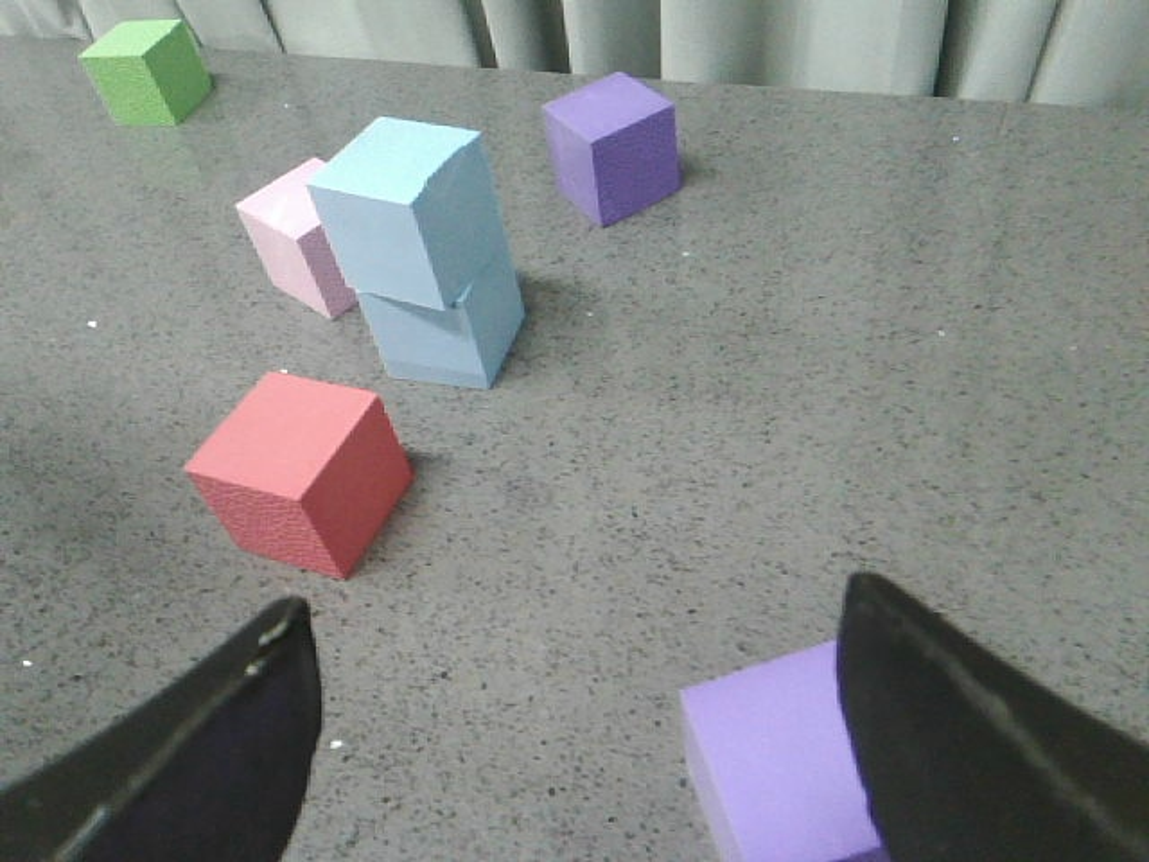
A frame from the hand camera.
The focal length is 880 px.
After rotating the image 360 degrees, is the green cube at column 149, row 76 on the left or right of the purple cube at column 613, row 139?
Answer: left
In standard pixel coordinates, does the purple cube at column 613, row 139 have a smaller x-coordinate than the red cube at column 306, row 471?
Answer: no
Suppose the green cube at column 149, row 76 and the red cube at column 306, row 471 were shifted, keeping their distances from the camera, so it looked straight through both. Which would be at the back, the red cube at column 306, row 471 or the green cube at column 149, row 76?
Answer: the green cube
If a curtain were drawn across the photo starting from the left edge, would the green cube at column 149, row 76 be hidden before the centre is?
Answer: yes
